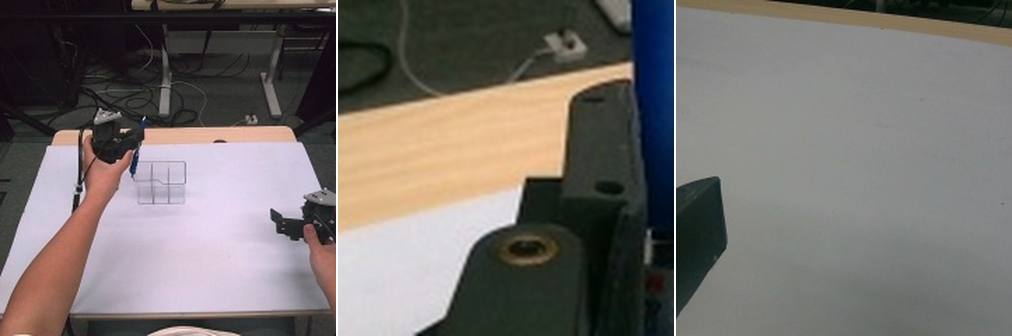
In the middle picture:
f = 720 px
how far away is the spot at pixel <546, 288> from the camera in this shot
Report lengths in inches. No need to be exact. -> 3 in
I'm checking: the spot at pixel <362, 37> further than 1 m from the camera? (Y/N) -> Y
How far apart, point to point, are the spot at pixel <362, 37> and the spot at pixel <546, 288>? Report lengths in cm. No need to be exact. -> 147 cm
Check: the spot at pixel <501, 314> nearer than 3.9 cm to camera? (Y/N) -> N
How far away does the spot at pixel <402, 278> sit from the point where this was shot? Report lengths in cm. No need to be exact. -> 33 cm
